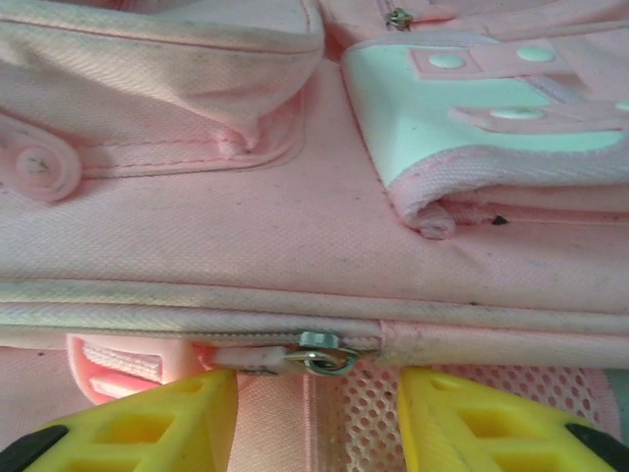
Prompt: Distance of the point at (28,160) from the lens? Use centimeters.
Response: 8.4 centimeters.

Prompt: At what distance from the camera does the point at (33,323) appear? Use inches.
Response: Looks like 3.1 inches.

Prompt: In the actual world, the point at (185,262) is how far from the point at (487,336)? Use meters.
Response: Close to 0.070 meters.

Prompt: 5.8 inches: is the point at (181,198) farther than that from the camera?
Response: No.

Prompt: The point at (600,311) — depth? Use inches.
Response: The depth is 3.6 inches.

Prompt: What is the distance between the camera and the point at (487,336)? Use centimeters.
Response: About 8.8 centimeters from the camera.

